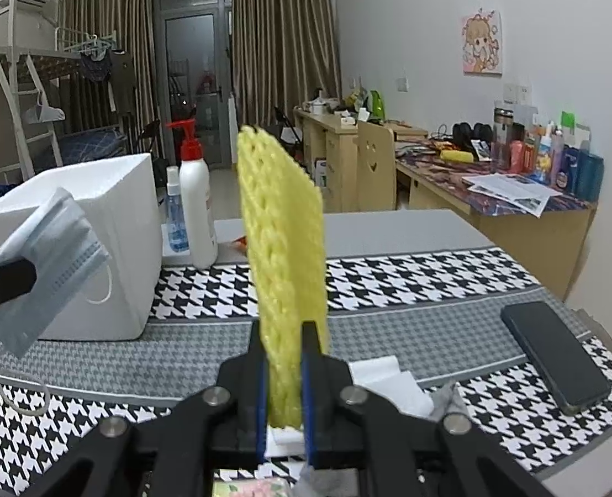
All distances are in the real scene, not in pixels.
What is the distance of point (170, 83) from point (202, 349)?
3.967 m

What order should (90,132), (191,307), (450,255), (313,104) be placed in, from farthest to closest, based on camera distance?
(90,132) > (313,104) > (450,255) > (191,307)

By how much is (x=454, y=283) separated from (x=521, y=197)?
1.652 feet

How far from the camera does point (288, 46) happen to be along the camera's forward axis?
10.762 ft

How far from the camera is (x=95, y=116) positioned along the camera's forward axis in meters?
3.169

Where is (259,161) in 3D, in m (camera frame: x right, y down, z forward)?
(-0.017, -0.033, 0.124)

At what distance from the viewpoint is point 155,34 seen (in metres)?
3.029

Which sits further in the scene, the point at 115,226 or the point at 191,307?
the point at 191,307

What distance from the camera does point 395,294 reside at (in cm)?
39.5

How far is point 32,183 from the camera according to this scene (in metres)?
0.316

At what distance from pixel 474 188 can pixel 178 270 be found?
0.734 m

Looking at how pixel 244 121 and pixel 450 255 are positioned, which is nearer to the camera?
pixel 450 255

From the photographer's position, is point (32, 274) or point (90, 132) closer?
point (32, 274)

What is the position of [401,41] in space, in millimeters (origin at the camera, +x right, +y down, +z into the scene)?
(678, -1413, 1947)

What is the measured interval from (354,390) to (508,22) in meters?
1.555

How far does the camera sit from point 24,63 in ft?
4.971

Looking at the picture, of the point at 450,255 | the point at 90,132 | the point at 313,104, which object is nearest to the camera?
the point at 450,255

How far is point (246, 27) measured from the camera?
310.8 centimetres

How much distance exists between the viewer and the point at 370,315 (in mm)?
363

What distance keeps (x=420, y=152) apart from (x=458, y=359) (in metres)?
1.011

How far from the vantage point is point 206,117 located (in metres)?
3.650

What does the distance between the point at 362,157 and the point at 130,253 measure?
3.917 ft

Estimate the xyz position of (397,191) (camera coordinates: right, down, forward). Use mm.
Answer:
(324, -197, 1150)
